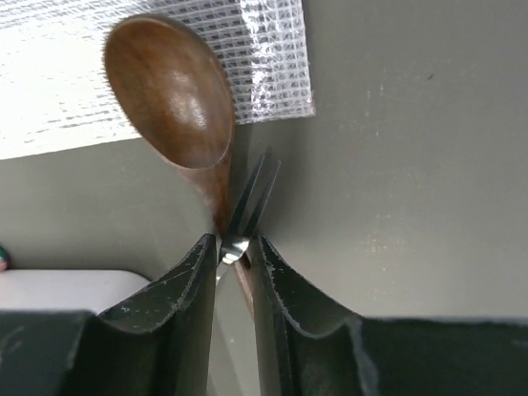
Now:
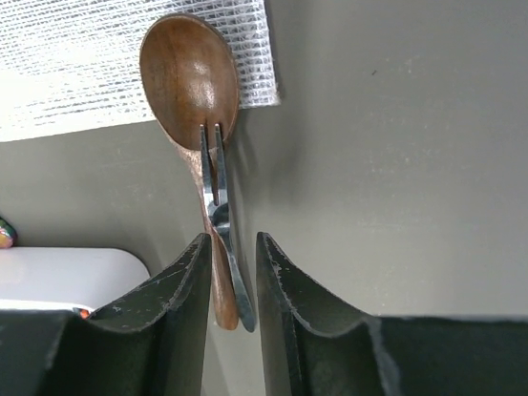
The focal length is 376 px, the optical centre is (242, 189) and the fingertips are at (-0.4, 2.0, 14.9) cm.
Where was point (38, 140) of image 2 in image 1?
[26, 159]
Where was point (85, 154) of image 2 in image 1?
[83, 172]
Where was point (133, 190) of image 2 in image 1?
[139, 210]
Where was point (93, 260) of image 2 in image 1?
[97, 284]
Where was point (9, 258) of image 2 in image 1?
[3, 281]
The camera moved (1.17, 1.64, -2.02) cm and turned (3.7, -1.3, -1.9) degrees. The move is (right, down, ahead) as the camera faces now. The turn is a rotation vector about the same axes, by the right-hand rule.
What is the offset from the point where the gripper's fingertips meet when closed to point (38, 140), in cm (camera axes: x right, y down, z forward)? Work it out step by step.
Same point in image 1: (26, 159)
Lens distortion: small
Corrected for the turn = (26, 159) rotated by (-3.7, 1.3, 1.9) degrees = (39, 177)
Disparity in y = 177 - 140 = 37 px
Pixels from centre = 177 - 189 = -12 px
Depth = (focal length * move down - pixels from centre * move ahead) / disparity = (376 * 1.64 - (-12) * (-2.02)) / 37 = (616.64 - 24.24) / 37 = 592.4 / 37 = 16.0 cm
Right of the camera = (x - centre x) * depth / focal length = (38 - 242) * 16.0 / 376 = -8.7 cm
Down from the camera = (y - centre y) * depth / focal length = (140 - 189) * 16.0 / 376 = -2.1 cm
Offset = (right, down, depth) - fingertips = (-8.7, -2.1, 16.0) - (-0.4, 2.0, 14.9) = (-8.3, -4.1, 1.1) cm
Is that point where the fingertips would close? no
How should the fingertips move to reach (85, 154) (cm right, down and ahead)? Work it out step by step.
Same point in image 1: (83, 172)
Lens distortion: small
Corrected for the turn = (83, 172) rotated by (-3.7, 1.3, 1.9) degrees = (93, 191)
Disparity in y = 191 - 154 = 37 px
Pixels from centre = 191 - 189 = 2 px
Depth = (focal length * move down - pixels from centre * move ahead) / disparity = (376 * 1.64 - 2 * (-2.02)) / 37 = (616.64 - (-4.04)) / 37 = 620.68 / 37 = 16.8 cm
Right of the camera = (x - centre x) * depth / focal length = (85 - 242) * 16.8 / 376 = -7.0 cm
Down from the camera = (y - centre y) * depth / focal length = (154 - 189) * 16.8 / 376 = -1.6 cm
Offset = (right, down, depth) - fingertips = (-7.0, -1.6, 16.8) - (-0.4, 2.0, 14.9) = (-6.6, -3.6, 1.9) cm
Is that point where the fingertips would close? no
